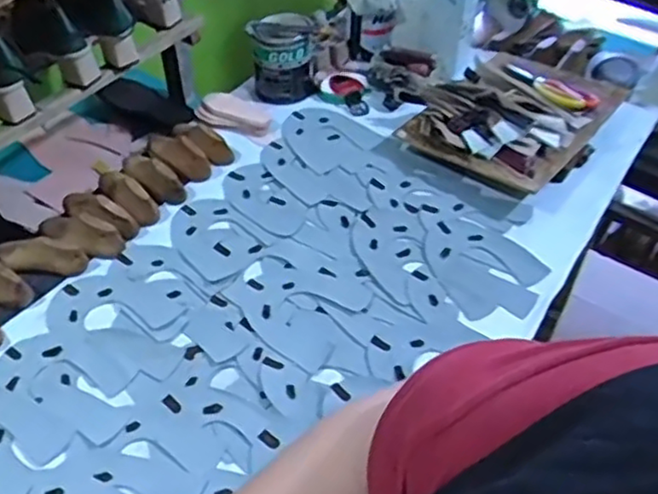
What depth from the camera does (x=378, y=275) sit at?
972mm

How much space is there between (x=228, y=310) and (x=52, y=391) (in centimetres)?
24.2

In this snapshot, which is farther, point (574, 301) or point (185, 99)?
point (574, 301)

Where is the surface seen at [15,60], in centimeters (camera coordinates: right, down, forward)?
(-45.8, -27.3, 98.5)

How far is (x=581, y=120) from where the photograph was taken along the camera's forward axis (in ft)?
3.72

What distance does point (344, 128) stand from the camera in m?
1.22

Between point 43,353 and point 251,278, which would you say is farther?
point 251,278

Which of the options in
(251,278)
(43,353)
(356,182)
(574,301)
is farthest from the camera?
(574,301)

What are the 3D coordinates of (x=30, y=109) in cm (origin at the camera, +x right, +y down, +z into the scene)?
(-46.0, -21.2, 103.9)

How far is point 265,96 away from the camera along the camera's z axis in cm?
126.9

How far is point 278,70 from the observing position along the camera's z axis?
1.22 metres

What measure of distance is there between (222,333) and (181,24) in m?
0.66

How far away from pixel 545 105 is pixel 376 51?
351 millimetres

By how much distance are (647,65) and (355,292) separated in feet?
3.13

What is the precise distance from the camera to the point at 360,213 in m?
1.05

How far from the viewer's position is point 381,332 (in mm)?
900

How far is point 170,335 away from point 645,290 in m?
1.32

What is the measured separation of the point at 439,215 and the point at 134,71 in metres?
0.85

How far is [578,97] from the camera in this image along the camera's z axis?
3.851 ft

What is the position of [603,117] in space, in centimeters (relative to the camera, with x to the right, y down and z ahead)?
(47.4, -22.4, 116.2)

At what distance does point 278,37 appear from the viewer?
1.19 meters

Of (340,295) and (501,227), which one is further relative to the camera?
(501,227)

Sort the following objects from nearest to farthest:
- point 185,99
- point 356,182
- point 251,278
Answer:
point 251,278 → point 356,182 → point 185,99
